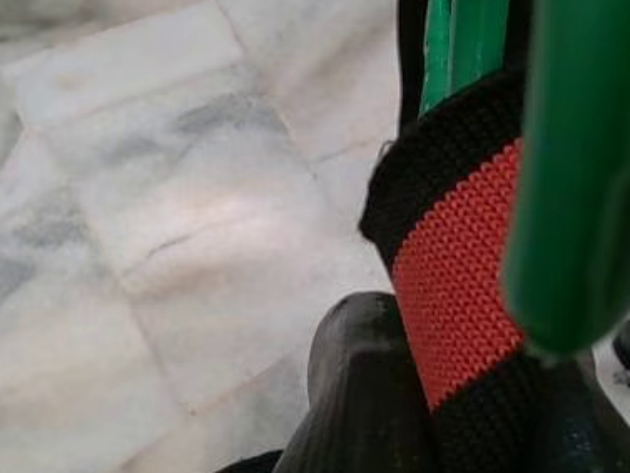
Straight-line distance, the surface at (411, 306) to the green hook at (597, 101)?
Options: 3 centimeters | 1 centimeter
3 centimeters
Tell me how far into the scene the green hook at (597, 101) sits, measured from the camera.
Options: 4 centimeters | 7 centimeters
7 centimeters
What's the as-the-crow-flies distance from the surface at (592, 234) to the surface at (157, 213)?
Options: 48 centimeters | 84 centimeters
84 centimeters
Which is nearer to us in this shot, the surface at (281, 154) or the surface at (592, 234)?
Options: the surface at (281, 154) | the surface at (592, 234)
the surface at (592, 234)
